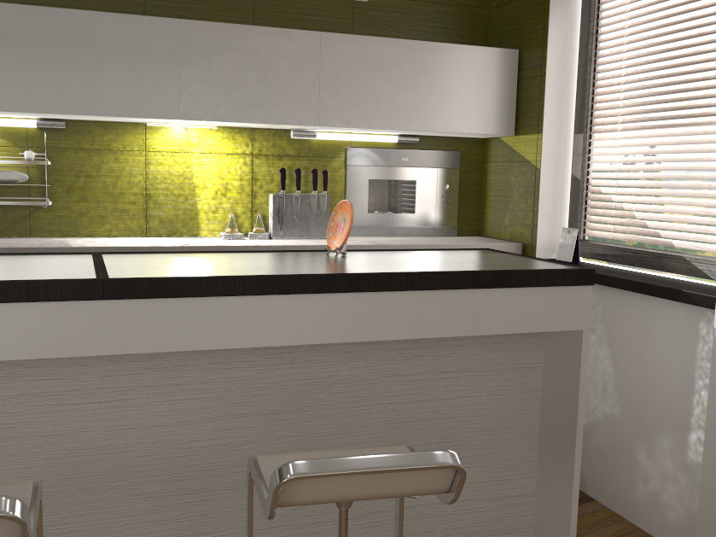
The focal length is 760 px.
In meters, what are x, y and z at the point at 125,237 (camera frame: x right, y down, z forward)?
(-1.11, -0.15, 3.61)

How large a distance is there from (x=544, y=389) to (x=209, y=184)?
196 centimetres

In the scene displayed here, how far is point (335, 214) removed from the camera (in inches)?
104

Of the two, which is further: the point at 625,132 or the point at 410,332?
the point at 625,132

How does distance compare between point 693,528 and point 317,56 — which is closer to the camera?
point 693,528

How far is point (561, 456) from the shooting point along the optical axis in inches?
99.4

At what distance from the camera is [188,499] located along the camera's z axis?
2.23 m

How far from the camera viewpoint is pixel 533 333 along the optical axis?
8.48 feet

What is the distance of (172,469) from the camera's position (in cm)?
221

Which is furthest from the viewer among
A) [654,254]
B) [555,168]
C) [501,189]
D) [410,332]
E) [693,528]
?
[501,189]

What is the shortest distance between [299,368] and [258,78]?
1639mm

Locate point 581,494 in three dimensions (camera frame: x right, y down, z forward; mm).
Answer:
(1011, 1023, 3434)

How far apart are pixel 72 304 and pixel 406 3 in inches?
109

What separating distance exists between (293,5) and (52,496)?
262 cm

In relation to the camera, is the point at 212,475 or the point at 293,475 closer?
the point at 293,475

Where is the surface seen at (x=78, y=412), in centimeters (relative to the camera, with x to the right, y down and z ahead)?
(-78, 40, 209)

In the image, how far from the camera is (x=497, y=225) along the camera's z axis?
4115 mm

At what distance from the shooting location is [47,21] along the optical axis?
3095 mm

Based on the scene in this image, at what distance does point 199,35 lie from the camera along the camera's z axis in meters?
3.31

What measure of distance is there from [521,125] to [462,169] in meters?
0.45

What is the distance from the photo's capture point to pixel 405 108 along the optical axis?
369 centimetres

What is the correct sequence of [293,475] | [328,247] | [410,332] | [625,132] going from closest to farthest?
[293,475]
[410,332]
[328,247]
[625,132]

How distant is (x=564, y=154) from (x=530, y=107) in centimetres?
29
